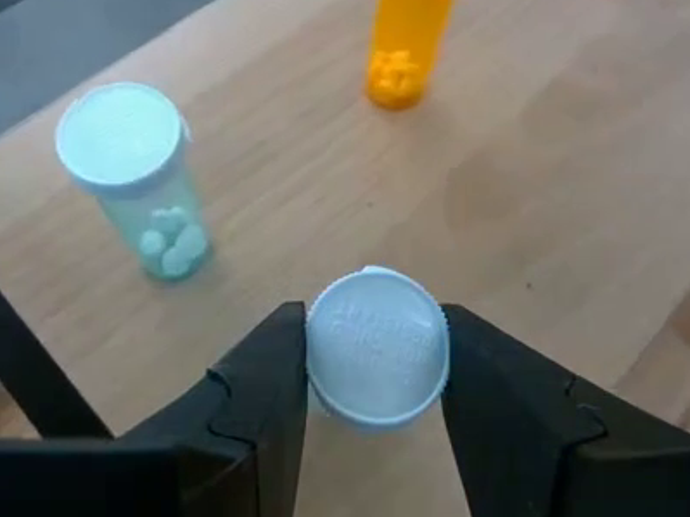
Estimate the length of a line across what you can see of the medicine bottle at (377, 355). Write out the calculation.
Physical size ≈ 2.7 cm
Edge pixels: (377, 267), (377, 426)
Size in the image = 426 − 267 = 159 px
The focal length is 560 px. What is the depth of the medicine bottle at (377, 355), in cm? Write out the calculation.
Depth = focal length × physical size / size in the image = 560 × 2.7 / 159 = 9.5 cm
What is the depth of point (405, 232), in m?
0.180
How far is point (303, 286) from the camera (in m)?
0.170
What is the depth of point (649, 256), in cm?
18.0
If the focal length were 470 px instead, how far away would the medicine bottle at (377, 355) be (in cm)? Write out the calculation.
Depth = focal length × physical size / size in the image = 470 × 2.7 / 159 = 8.0 cm
